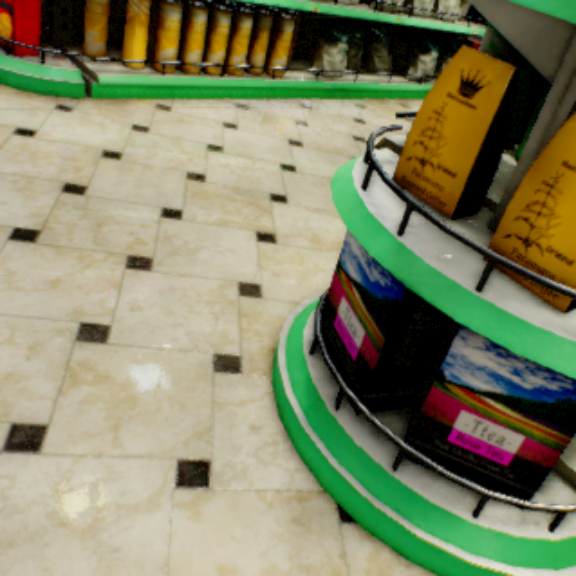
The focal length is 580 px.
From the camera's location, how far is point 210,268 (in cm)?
240

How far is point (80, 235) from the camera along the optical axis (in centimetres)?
239

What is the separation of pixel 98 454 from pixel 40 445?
15cm

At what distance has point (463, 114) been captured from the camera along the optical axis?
4.61 ft

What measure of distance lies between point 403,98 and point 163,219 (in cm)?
362

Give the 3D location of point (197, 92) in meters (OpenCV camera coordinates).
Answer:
(-0.62, -1.38, 4.03)

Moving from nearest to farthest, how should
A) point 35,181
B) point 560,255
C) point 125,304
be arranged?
1. point 560,255
2. point 125,304
3. point 35,181

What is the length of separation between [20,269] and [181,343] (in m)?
0.65

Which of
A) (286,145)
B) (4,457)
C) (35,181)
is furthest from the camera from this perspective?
(286,145)

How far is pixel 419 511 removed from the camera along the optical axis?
4.89ft

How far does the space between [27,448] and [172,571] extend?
19.6 inches

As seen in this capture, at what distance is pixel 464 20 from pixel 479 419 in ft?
18.6

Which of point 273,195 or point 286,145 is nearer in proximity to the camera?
point 273,195

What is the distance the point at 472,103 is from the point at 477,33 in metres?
4.88

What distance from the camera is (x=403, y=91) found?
5374 mm

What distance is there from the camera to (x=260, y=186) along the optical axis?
3.13 metres

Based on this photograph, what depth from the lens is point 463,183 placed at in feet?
4.71

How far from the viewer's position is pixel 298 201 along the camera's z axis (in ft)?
10.1

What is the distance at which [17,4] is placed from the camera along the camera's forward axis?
10.9ft

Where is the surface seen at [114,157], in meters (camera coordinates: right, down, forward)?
(-0.88, -0.68, 3.02)

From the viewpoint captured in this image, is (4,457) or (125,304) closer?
(4,457)

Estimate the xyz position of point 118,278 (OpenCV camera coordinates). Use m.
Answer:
(-0.62, -0.04, 2.21)

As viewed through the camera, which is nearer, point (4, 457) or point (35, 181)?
point (4, 457)
